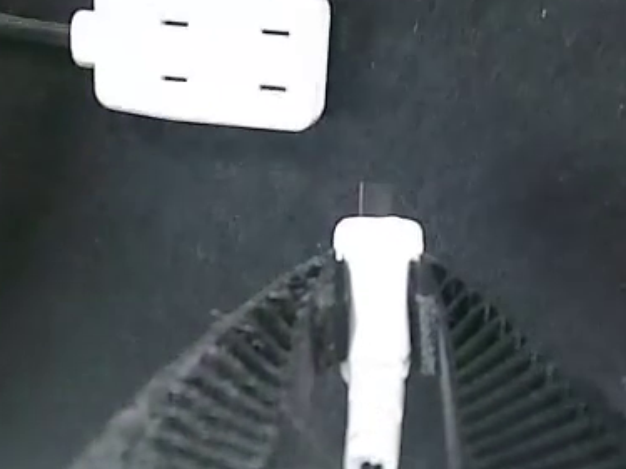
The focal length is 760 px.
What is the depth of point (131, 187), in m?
0.187
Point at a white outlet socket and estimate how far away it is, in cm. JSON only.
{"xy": [209, 54], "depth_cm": 16.0}
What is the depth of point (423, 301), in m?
0.121
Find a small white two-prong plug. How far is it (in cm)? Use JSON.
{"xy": [376, 329], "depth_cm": 12.6}
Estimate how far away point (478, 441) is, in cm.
9.0
